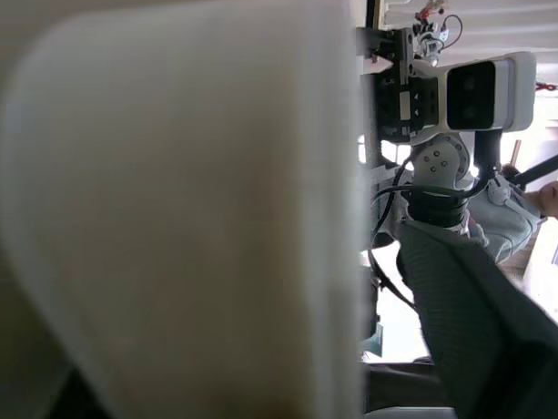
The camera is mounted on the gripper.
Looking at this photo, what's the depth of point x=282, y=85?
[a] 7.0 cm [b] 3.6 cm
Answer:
a
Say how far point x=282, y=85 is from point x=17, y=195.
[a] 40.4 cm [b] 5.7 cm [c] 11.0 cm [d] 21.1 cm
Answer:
b
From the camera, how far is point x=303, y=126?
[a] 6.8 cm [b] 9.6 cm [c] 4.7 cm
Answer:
a
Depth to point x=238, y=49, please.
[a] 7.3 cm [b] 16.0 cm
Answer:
a
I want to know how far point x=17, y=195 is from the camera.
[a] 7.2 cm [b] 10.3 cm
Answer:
a
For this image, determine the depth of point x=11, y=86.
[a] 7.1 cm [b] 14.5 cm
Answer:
a
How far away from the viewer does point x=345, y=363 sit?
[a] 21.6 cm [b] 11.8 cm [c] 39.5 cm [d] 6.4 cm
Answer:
d
